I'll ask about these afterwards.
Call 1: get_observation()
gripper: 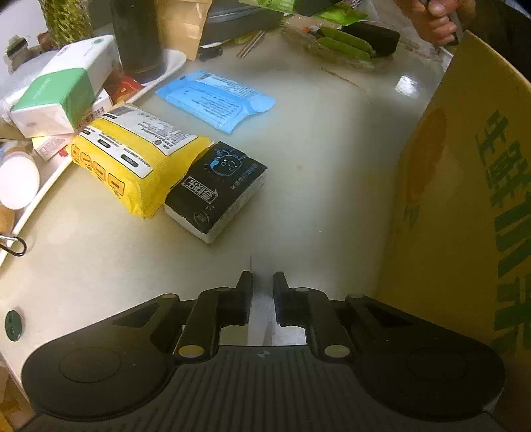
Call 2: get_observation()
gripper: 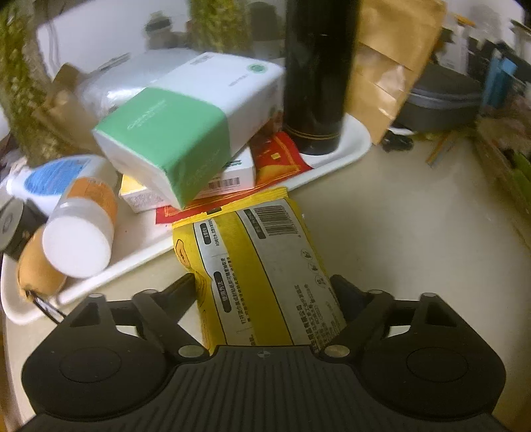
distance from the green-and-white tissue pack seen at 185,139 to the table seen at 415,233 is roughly 191 millimetres
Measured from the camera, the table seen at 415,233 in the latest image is 184 millimetres away.
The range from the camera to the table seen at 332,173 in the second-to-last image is 226 millimetres.
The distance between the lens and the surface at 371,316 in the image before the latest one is 76 millimetres.
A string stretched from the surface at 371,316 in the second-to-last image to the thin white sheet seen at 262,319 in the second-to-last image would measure 98 millimetres.
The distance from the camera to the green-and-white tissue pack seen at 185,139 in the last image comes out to 129 millimetres.
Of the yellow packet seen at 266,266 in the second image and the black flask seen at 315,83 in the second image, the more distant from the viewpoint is the black flask.
